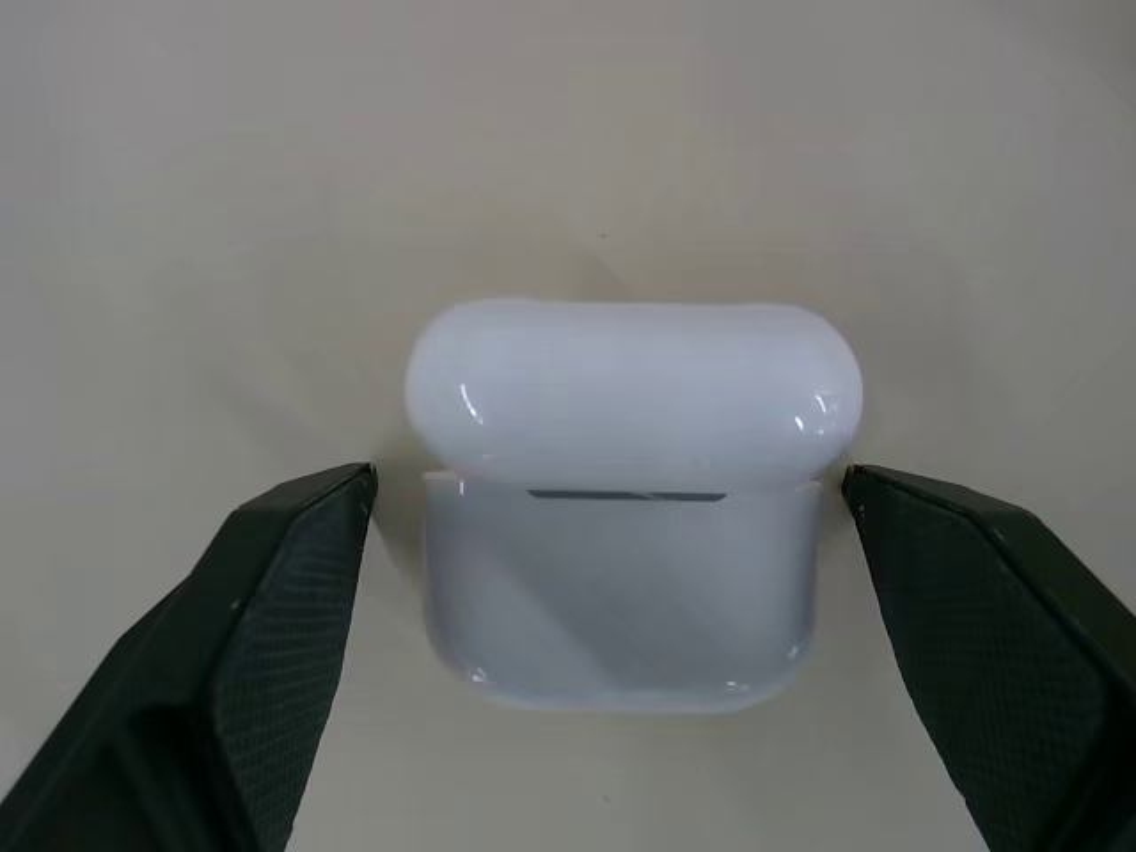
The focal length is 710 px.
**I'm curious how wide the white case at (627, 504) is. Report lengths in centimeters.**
Approximately 5.0 cm.

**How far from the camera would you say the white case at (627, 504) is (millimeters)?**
Approximately 88 mm.

